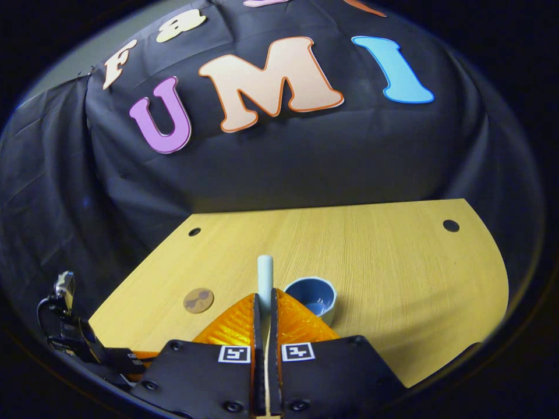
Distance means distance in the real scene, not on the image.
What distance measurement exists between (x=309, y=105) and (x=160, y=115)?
0.477 m

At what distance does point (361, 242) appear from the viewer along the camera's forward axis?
0.416 metres

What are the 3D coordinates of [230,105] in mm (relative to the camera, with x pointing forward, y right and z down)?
(466, -140, -358)

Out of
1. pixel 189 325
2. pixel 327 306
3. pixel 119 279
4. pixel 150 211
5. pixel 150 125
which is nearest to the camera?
pixel 327 306

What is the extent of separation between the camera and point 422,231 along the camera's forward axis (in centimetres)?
37.5

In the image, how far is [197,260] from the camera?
49.5cm

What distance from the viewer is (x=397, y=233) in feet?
1.324

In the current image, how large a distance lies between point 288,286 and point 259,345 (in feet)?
0.625

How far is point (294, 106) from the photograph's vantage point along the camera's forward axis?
440 mm

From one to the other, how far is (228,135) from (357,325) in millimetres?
637

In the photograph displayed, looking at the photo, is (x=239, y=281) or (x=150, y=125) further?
(x=150, y=125)

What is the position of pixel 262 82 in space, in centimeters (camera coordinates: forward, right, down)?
(41.1, -3.9, -40.6)

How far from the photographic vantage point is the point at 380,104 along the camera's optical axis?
36.9cm

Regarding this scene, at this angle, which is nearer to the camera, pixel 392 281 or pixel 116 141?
pixel 392 281

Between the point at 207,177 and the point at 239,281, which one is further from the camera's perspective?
the point at 207,177

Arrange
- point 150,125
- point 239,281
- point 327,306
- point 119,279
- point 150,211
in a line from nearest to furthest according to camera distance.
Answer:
point 327,306 < point 239,281 < point 150,125 < point 150,211 < point 119,279

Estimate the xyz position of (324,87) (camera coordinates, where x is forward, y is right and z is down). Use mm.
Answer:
(388, 126, -367)

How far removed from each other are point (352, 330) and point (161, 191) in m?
0.775

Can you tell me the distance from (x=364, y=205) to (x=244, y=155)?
42.2cm

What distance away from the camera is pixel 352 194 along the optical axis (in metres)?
0.551

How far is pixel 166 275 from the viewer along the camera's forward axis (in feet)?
1.482

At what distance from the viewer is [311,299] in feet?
0.914

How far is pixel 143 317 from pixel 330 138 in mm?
745
